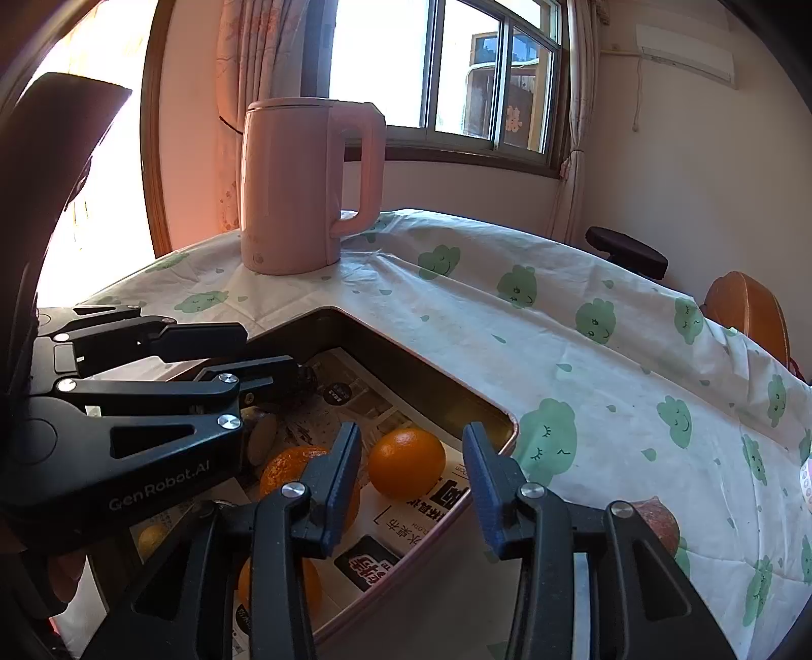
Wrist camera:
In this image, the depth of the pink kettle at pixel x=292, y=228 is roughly 12.7in.
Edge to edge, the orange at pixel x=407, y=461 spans 1.3in.
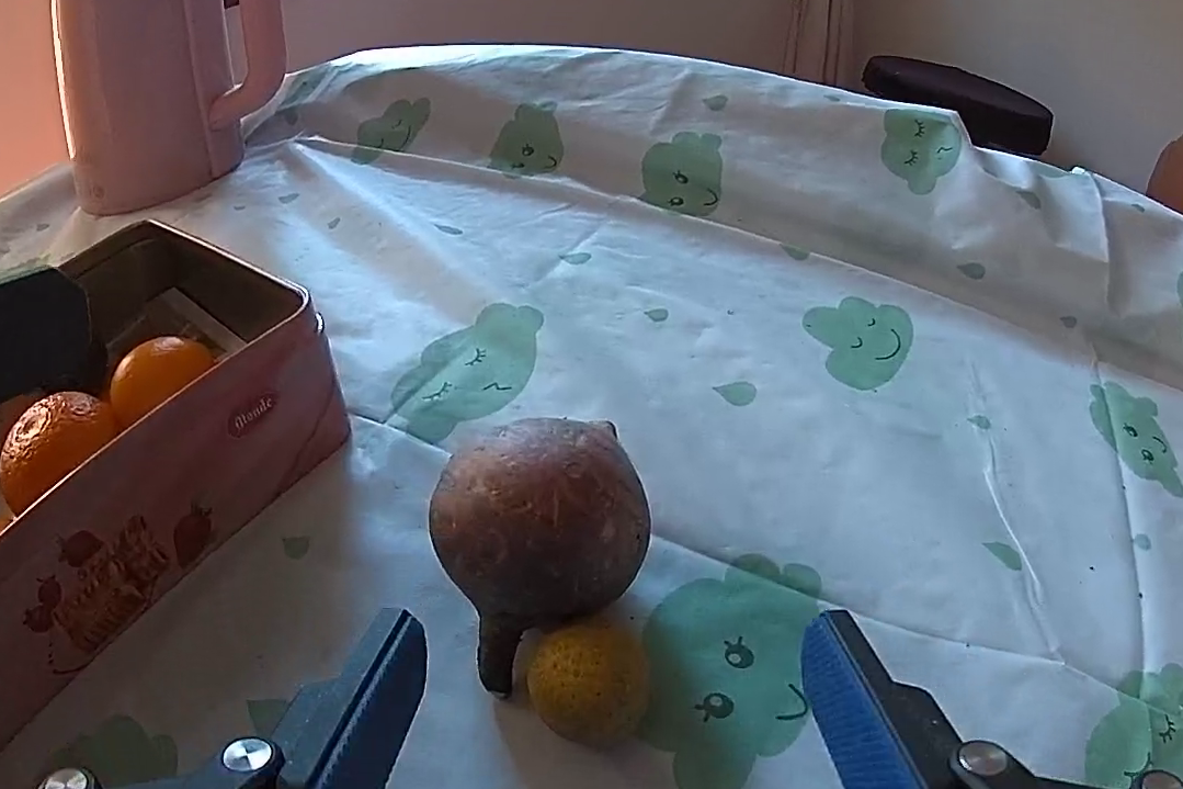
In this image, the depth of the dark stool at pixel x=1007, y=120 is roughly 57.3in.
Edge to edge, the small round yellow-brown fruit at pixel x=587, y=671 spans 1.0in.
